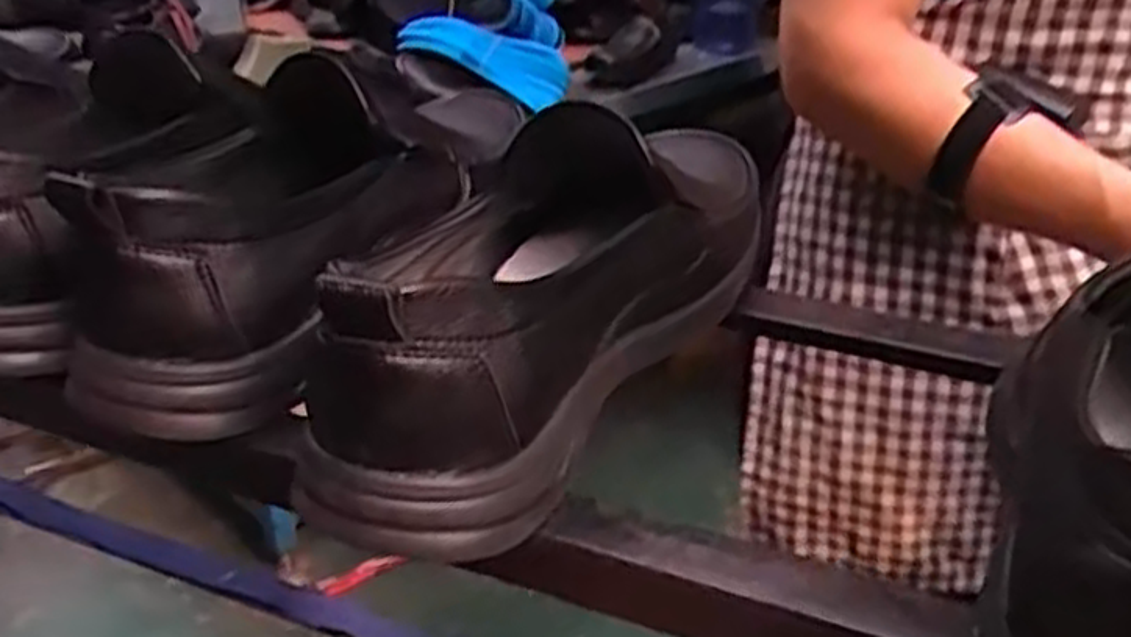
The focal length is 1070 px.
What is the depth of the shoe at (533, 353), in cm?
41.2
